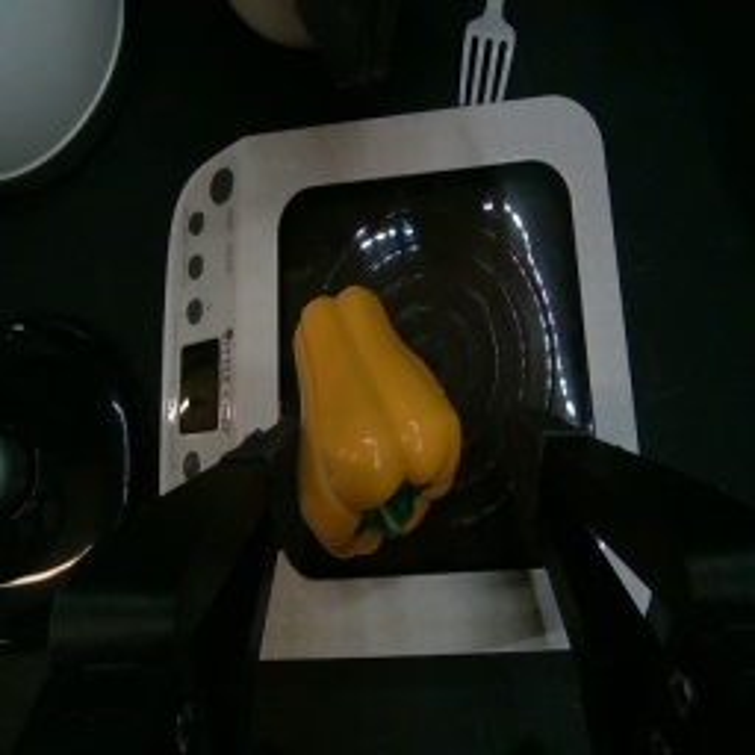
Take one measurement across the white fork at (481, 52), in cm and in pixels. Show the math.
Physical size ≈ 2.4 cm
Edge pixels: (463, 51), (510, 55)
Size in pixels = √((510 - 463)² + (55 - 51)²) = 47 px
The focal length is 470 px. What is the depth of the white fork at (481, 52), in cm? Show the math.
Distance from the camera = focal length × physical size / size in pixels = 470 × 2.4 / 47 = 24.0 cm
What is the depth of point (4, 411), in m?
0.20
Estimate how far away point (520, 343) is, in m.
0.17
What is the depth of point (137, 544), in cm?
8.1
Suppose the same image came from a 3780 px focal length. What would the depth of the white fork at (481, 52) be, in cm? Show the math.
Distance from the camera = focal length × physical size / size in pixels = 3780 × 2.4 / 47 = 193.0 cm
